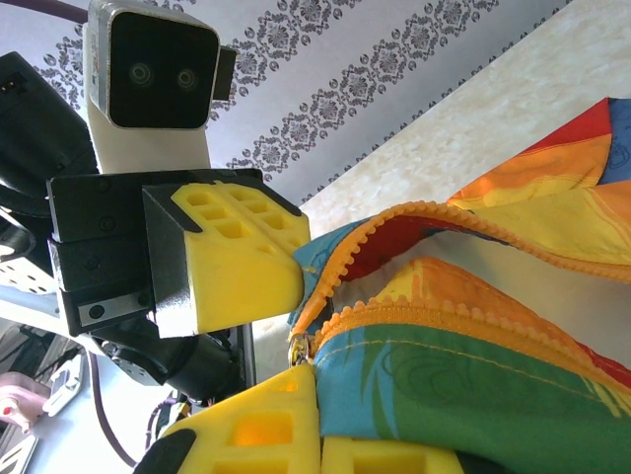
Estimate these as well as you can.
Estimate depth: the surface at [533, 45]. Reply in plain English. Maybe 523 millimeters.
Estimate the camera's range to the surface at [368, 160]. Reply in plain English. About 585 millimeters from the camera.
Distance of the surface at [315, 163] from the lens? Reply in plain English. Looks like 673 millimeters.
